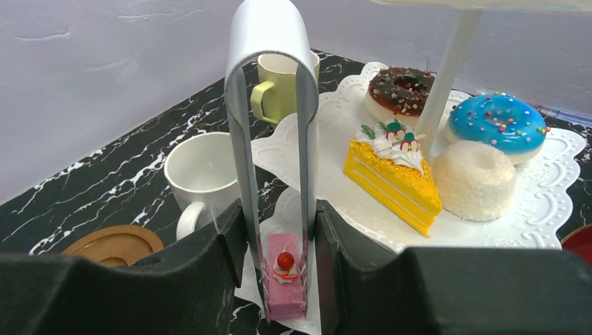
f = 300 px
### Ranking pixel [162, 28] and the pink slice seen at [285, 279] by distance from the camera, which comes out farther?
pixel [162, 28]

### Ranking pixel [87, 50] and pixel [195, 222] by distance from the camera, which comes out farther?
pixel [87, 50]

### Ranking pixel [273, 143] and pixel [167, 219] by distance from the camera, which comes out farther?
pixel [167, 219]

### Ranking pixel [75, 167] and pixel [368, 167] by distance from the camera, which comes out farther?
pixel [75, 167]

### how far pixel [273, 143] from the pink slice seen at [285, 279]
I need it in meters.
0.116 m

